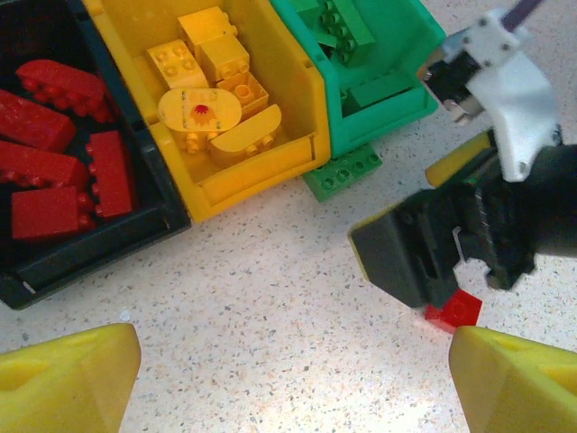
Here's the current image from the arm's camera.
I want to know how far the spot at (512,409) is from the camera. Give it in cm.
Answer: 6.8 centimeters.
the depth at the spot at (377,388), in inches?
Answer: 10.5 inches.
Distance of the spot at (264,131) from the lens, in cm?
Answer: 27.6 centimeters.
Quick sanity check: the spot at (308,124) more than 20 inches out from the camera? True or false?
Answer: False.
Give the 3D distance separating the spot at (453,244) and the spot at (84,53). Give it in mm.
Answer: 284 millimeters.
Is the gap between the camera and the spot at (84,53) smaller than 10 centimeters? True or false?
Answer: False.
